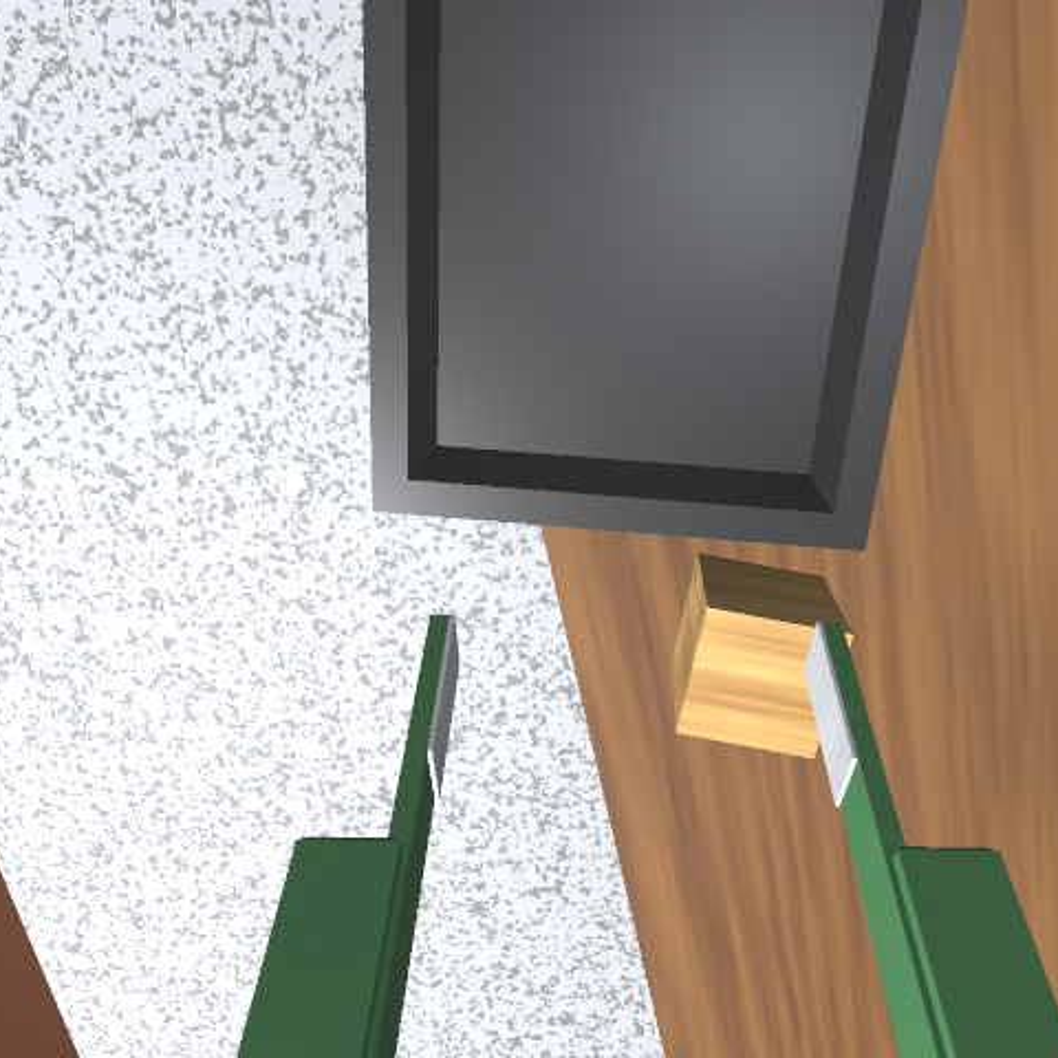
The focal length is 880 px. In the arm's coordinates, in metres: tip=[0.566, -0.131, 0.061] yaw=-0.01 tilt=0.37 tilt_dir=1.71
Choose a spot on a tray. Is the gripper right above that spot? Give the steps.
Tray: at (646, 256)
Where the gripper would land: (634, 565)
Gap right in the picture ≈ -0.001 m
Gap up in the picture ≈ 0.061 m
Picture right, in the arm's axes = (cos(yaw), sin(yaw)) = (cos(-0.01), sin(-0.01)) = (1.000, -0.010)
Picture up, in the arm's axes = (-sin(yaw), cos(yaw)) = (0.010, 1.000)
Move = gap right × picture right + gap up × picture up = -0.001 × (1.000, -0.010) + 0.061 × (0.010, 1.000) = (0.000, 0.061) m
Goal = tip + move = (0.566, -0.131) + (0.000, 0.061) = (0.566, -0.070) m
Distance to move = √(0.000² + 0.061²) = 0.061 m
Lined up (within 0.02 m)? 0.061 ≥ 0.02, so no
